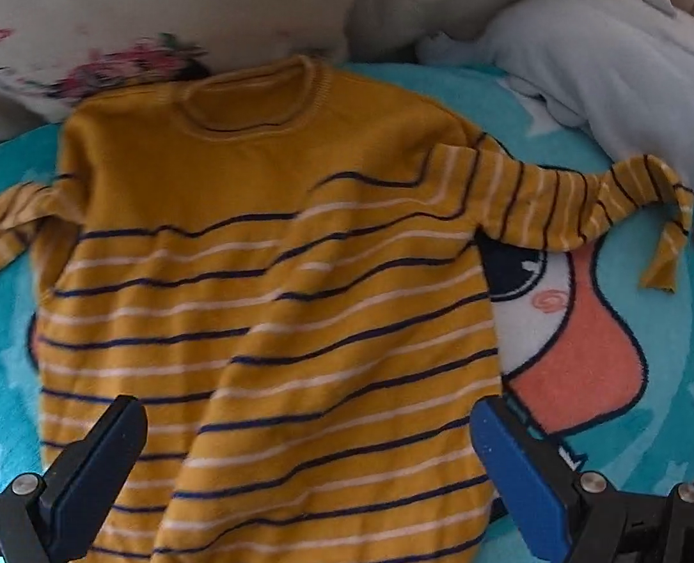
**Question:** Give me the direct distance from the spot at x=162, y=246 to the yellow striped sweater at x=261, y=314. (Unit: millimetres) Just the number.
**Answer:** 90

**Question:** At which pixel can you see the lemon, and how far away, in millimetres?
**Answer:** can't see any lemon

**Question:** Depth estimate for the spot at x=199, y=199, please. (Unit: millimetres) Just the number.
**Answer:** 276

